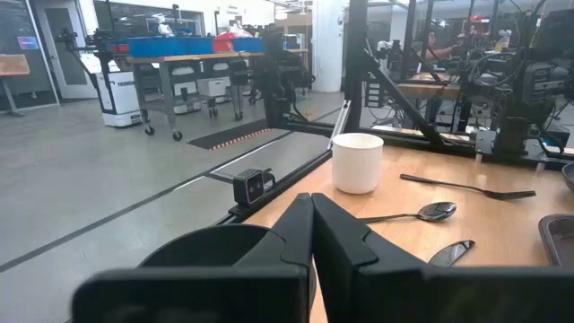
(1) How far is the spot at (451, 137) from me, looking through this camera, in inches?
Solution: Depth: 30.4 in.
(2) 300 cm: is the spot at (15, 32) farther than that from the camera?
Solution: Yes.
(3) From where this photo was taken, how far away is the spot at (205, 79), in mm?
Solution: About 4030 mm.
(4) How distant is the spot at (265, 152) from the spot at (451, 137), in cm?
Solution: Estimated: 224.7 cm.
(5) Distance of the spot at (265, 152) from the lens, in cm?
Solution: 292.3 cm.
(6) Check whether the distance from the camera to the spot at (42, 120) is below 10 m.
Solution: Yes.
